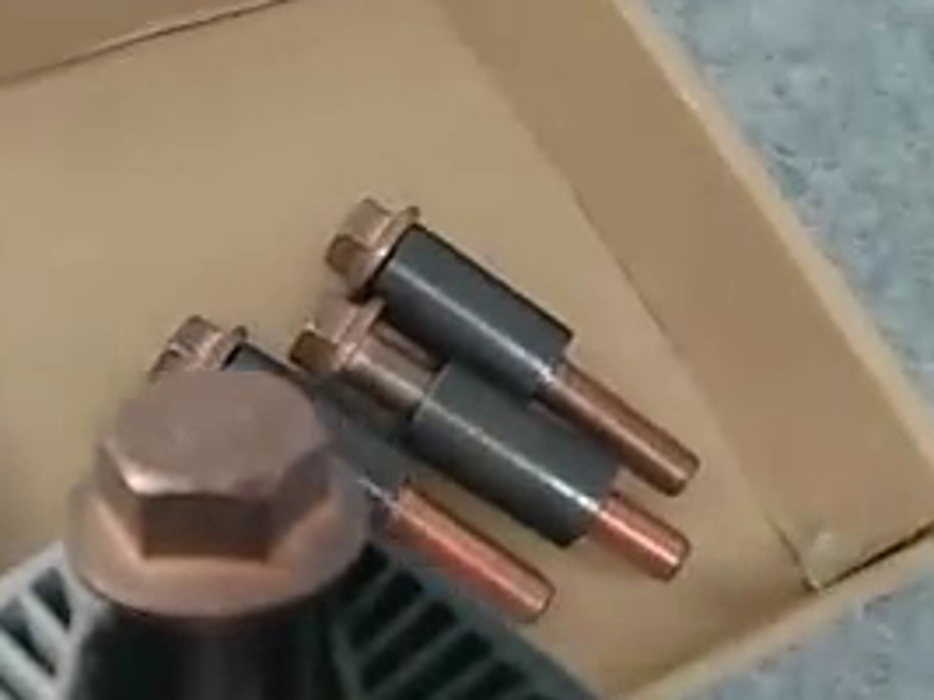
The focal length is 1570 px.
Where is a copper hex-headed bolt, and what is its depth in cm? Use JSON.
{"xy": [439, 292], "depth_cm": 27.6}
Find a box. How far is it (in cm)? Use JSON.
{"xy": [19, 141], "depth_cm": 29.3}
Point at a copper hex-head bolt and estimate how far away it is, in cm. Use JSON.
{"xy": [215, 509], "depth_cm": 10.5}
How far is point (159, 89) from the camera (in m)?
0.307
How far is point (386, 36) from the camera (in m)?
0.328
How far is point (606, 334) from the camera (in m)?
0.300
